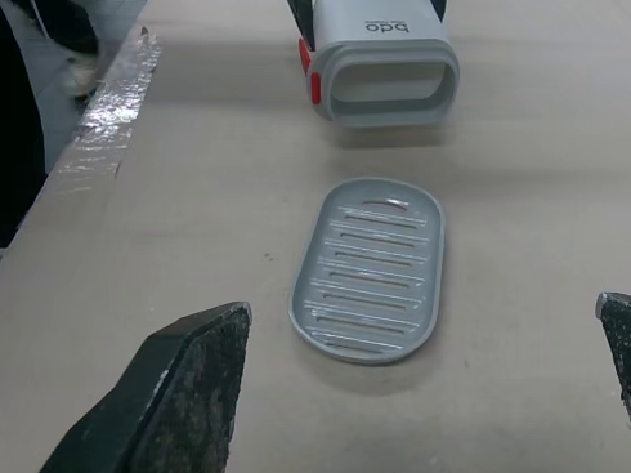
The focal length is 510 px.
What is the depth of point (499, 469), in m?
0.158
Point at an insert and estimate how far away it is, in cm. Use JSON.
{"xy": [370, 271], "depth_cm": 20.4}
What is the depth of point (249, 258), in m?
0.205
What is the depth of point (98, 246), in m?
0.203
